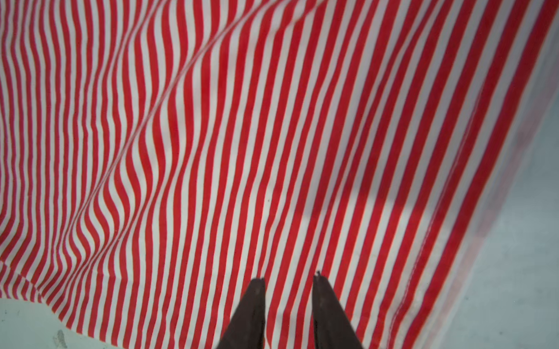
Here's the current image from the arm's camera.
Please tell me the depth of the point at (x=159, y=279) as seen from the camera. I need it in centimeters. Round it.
Close to 19 cm.
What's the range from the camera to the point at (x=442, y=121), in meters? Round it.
Around 0.11 m.
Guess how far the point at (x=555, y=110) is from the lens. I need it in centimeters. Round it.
It's 10 cm away.
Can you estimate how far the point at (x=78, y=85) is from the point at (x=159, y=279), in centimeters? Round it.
Straight line: 15 cm.
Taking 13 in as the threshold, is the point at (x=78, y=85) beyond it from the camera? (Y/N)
N
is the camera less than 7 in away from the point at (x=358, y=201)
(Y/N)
Y
